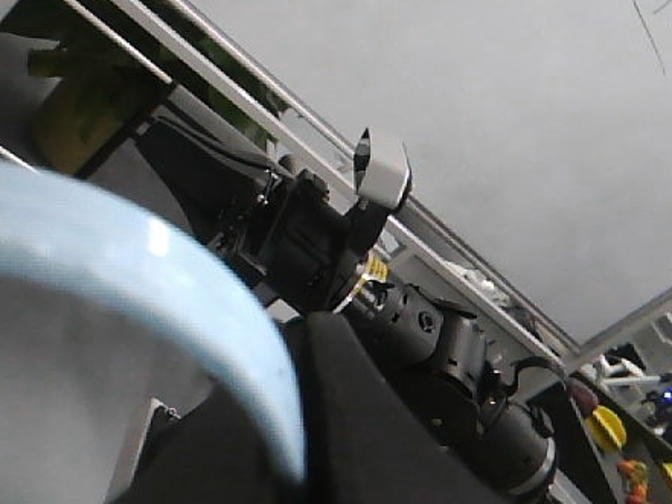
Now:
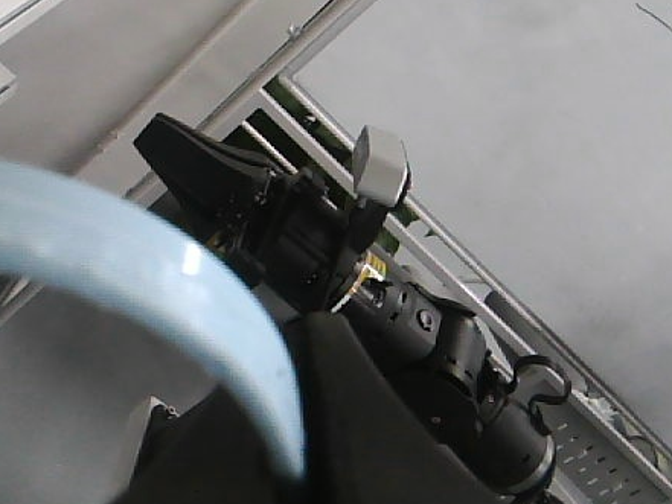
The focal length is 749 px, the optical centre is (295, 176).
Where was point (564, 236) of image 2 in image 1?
[426, 96]
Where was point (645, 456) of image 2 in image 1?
[525, 327]
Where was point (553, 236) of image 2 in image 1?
[414, 97]
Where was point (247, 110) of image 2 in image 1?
out of view
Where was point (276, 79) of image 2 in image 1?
out of view
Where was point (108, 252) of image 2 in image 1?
moved
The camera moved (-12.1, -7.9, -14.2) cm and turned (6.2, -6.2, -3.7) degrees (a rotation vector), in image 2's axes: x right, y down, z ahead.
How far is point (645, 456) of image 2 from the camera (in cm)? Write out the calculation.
Match in image 1: (525, 327)
Lens distortion: small
With the camera's turn undone = (525, 327) rotated by (-6.2, 6.2, 3.7) degrees = (612, 440)
Disparity in x = 612 - 645 = -33 px
Pixels from centre = 612 - 295 = 317 px
Depth = (focal length * move right - pixels from centre * move ahead) / disparity = (749 * (-12.1) - 317 * (-14.2)) / (-33) = (-9062.9 - (-4501.4)) / (-33) = -4561.5 / (-33) = 138.2 cm
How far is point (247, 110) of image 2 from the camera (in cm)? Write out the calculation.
Match in image 1: out of view, so can't triangulate
Depth: about 115.4 cm
